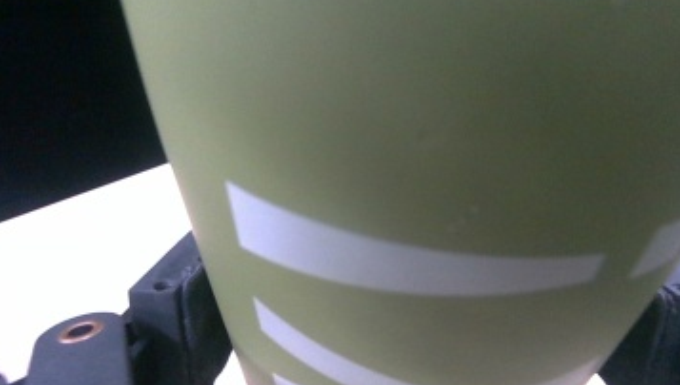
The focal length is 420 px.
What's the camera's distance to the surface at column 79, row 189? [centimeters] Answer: 51.7 centimeters.
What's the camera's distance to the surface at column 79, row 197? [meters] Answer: 0.483 meters.
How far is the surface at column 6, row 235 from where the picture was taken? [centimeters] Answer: 42.8 centimeters.
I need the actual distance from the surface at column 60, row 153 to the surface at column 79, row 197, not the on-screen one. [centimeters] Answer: 14.0 centimeters.
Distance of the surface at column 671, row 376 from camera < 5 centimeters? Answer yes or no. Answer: No.
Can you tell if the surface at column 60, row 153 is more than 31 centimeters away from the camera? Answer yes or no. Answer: Yes.
